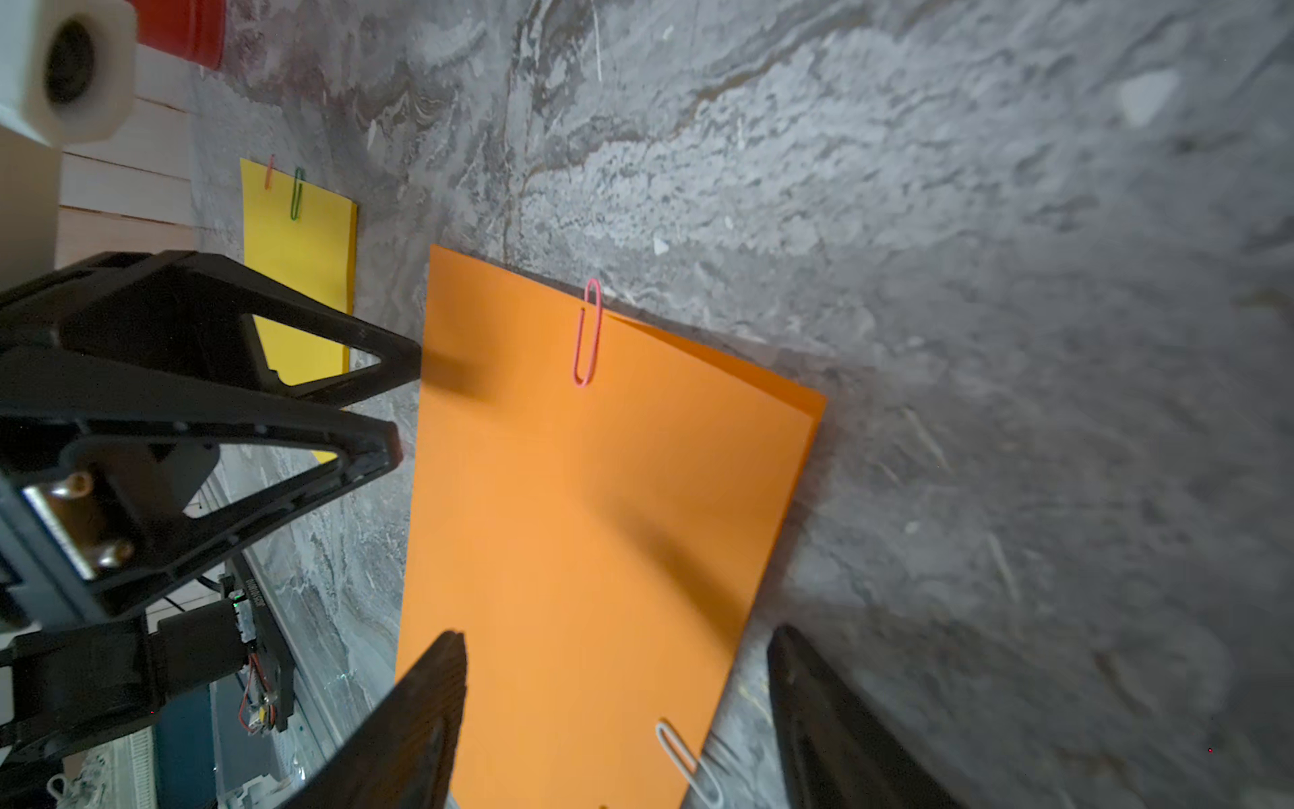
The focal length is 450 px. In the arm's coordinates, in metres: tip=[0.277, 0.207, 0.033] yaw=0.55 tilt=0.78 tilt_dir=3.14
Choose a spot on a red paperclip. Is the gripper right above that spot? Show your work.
Red paperclip: pixel (581, 383)
Spot straight below the gripper: (680, 613)
Gap right in the image ≈ -0.033 m
Gap up in the image ≈ 0.052 m
Image right, in the arm's axes = (cos(yaw), sin(yaw)) = (cos(0.55), sin(0.55)) = (0.853, 0.523)
Image up, in the arm's axes = (-sin(yaw), cos(yaw)) = (-0.523, 0.853)
Move = gap right · image right + gap up · image up = -0.033 · (0.853, 0.523) + 0.052 · (-0.523, 0.853) = (-0.055, 0.027) m
New position = tip + move = (0.277, 0.207) + (-0.055, 0.027) = (0.222, 0.234) m
Distance to move = √((-0.055)² + 0.027²) = 0.061 m
Lined up (within 0.02 m)? 0.061 ≥ 0.02, so no
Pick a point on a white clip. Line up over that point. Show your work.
White clip: pixel (667, 734)
Spot straight below the gripper: (680, 613)
Gap right in the image ≈ -0.004 m
Gap up in the image ≈ -0.033 m
Image right, in the arm's axes = (cos(yaw), sin(yaw)) = (cos(0.55), sin(0.55)) = (0.853, 0.523)
Image up, in the arm's axes = (-sin(yaw), cos(yaw)) = (-0.523, 0.853)
Move = gap right · image right + gap up · image up = -0.004 · (0.853, 0.523) + (-0.033) · (-0.523, 0.853) = (0.014, -0.030) m
New position = tip + move = (0.277, 0.207) + (0.014, -0.030) = (0.291, 0.177) m
Distance to move = √(0.014² + (-0.030)²) = 0.033 m
Lined up before the move (within 0.02 m)? 0.033 ≥ 0.02, so no
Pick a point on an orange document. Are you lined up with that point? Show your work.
Orange document: pixel (600, 501)
Spot straight below the gripper: (680, 613)
Gap right in the image ≈ -0.026 m
Gap up in the image ≈ 0.021 m
Image right, in the arm's axes = (cos(yaw), sin(yaw)) = (cos(0.55), sin(0.55)) = (0.853, 0.523)
Image up, in the arm's axes = (-sin(yaw), cos(yaw)) = (-0.523, 0.853)
Move = gap right · image right + gap up · image up = -0.026 · (0.853, 0.523) + 0.021 · (-0.523, 0.853) = (-0.033, 0.004) m
New position = tip + move = (0.277, 0.207) + (-0.033, 0.004) = (0.244, 0.211) m
Distance to move = √((-0.033)² + 0.004²) = 0.033 m
Lined up (within 0.02 m)? 0.033 ≥ 0.02, so no
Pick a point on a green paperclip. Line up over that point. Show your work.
Green paperclip: pixel (298, 175)
Spot straight below the gripper: (680, 613)
Gap right in the image ≈ -0.263 m
Gap up in the image ≈ 0.156 m
Image right, in the arm's axes = (cos(yaw), sin(yaw)) = (cos(0.55), sin(0.55)) = (0.853, 0.523)
Image up, in the arm's axes = (-sin(yaw), cos(yaw)) = (-0.523, 0.853)
Move = gap right · image right + gap up · image up = -0.263 · (0.853, 0.523) + 0.156 · (-0.523, 0.853) = (-0.306, -0.004) m
New position = tip + move = (0.277, 0.207) + (-0.306, -0.004) = (-0.029, 0.203) m
Distance to move = √((-0.306)² + (-0.004)²) = 0.306 m
Lined up before the move (within 0.02 m)? 0.306 ≥ 0.02, so no
